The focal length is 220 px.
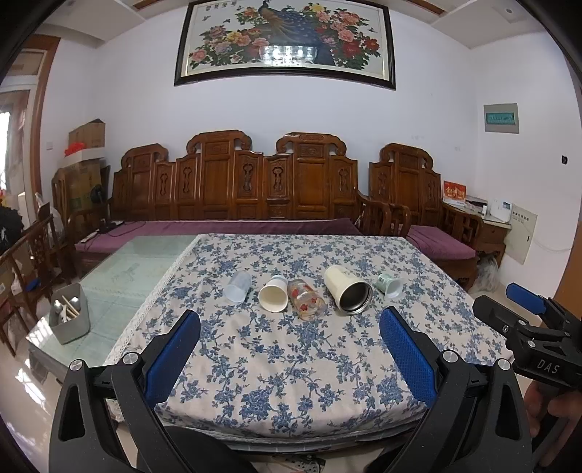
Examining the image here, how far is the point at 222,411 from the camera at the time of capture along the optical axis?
0.271m

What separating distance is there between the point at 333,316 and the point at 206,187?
1.424m

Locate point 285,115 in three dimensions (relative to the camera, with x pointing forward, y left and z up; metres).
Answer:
(1.462, 0.036, 0.985)

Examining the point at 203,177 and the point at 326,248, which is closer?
the point at 326,248

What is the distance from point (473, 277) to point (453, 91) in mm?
1722

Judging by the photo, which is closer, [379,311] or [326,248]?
[379,311]

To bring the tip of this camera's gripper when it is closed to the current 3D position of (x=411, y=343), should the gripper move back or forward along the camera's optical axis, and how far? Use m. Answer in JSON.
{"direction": "back", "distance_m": 0.051}

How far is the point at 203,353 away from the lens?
38.0 cm

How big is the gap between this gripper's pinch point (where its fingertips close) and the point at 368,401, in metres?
0.302

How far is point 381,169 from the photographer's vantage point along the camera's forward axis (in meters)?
1.570

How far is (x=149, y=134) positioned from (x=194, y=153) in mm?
517

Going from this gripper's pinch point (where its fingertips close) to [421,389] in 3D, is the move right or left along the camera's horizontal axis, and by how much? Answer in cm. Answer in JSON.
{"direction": "right", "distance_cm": 5.2}

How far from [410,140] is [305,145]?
2.966ft

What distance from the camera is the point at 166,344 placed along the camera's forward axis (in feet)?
0.258

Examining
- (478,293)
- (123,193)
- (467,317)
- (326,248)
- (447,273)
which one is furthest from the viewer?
(123,193)

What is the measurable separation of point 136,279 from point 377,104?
1904 mm

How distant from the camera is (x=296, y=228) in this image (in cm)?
141.0

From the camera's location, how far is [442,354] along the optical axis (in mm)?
66

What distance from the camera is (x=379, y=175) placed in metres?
1.580

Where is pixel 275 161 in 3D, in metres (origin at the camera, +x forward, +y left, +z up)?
(1.547, 0.110, 0.627)

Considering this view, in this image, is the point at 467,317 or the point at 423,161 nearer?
the point at 467,317

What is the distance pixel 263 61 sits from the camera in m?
1.268

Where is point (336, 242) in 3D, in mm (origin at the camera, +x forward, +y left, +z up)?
(935, -195, 20)

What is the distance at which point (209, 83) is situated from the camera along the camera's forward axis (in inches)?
52.29

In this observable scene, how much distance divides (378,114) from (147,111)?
1.942 m

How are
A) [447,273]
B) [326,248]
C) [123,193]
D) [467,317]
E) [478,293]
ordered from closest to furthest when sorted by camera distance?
[467,317]
[326,248]
[447,273]
[478,293]
[123,193]

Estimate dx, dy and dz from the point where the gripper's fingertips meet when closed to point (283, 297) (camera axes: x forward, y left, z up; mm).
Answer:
(376, 15, -82)
